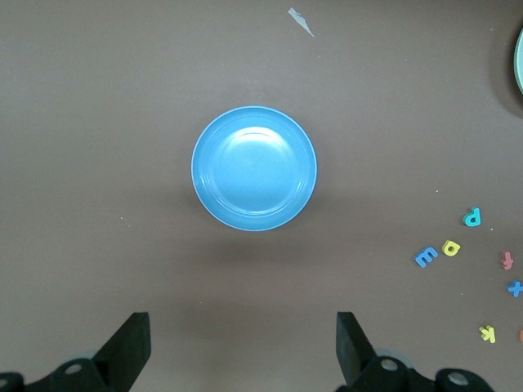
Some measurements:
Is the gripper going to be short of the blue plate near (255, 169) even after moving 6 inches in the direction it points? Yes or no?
yes
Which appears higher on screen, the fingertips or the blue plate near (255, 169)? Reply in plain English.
The blue plate near (255, 169) is higher in the photo.
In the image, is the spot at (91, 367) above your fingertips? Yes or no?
No.
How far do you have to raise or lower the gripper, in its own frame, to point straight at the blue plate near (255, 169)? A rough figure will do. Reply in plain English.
Offset is 3 inches up.
